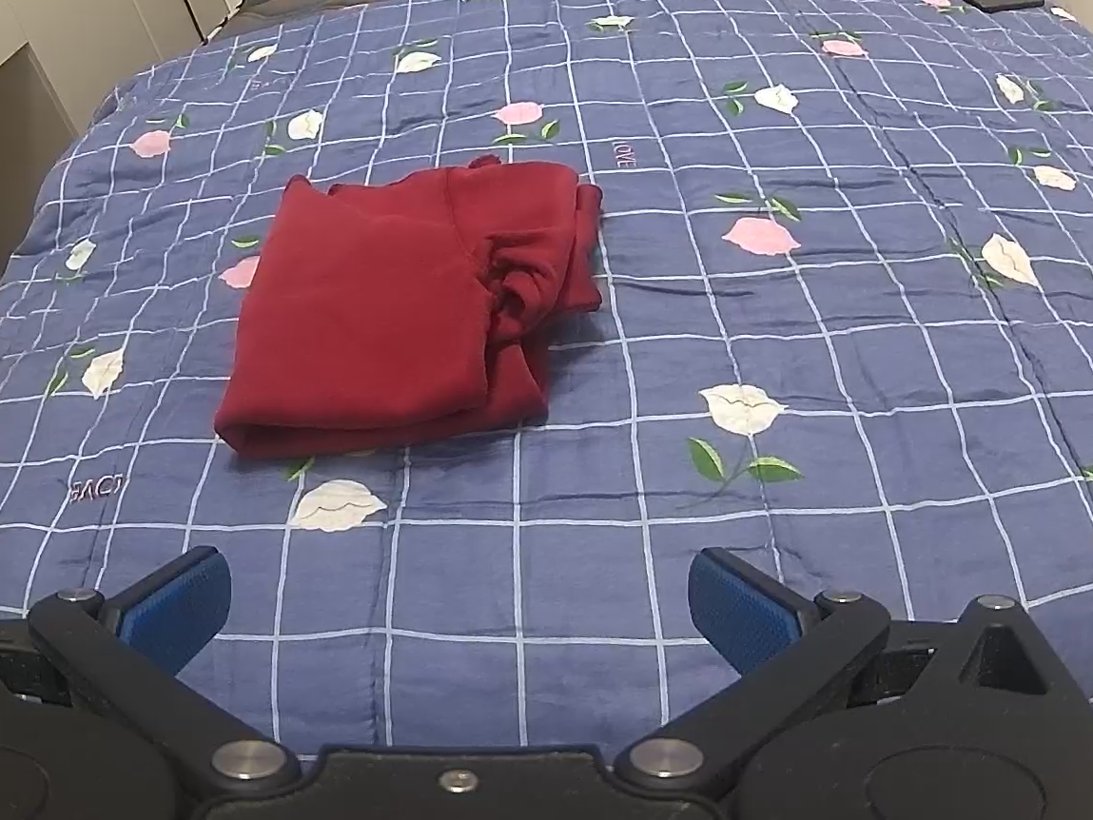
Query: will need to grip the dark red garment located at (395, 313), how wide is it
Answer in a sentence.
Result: The real width of the dark red garment located at (395, 313) is roughly 24.1 cm.
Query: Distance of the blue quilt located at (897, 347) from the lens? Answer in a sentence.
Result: The distance from the camera to the blue quilt located at (897, 347) is 40.2 cm.
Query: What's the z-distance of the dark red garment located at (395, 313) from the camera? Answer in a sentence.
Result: The z-distance from the camera to the dark red garment located at (395, 313) is 44.8 cm.
